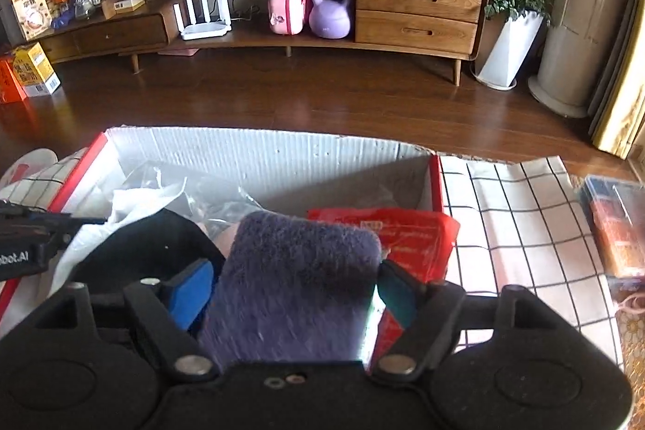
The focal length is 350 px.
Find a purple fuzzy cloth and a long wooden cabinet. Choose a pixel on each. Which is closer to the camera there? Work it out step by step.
Purple fuzzy cloth: pixel (304, 277), depth: about 12.8 cm
Long wooden cabinet: pixel (415, 7), depth: about 114.2 cm
Comparison: 12.8 < 114.2
Answer: purple fuzzy cloth
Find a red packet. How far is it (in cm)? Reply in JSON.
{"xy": [397, 231], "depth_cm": 19.9}
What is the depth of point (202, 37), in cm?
146.0
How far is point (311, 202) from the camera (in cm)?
28.2
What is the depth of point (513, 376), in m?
0.05
